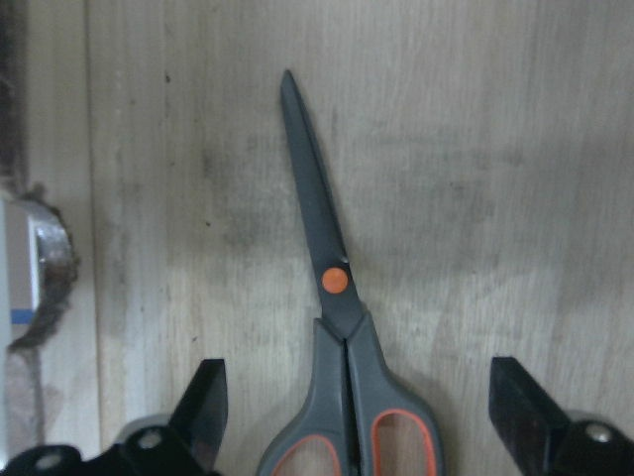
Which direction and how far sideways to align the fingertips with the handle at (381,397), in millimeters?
Roughly 11 mm to the right for the handle at (381,397).
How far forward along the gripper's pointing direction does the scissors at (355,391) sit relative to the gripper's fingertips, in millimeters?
14 mm more.
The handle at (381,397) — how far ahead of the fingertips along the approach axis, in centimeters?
1.3 cm ahead.
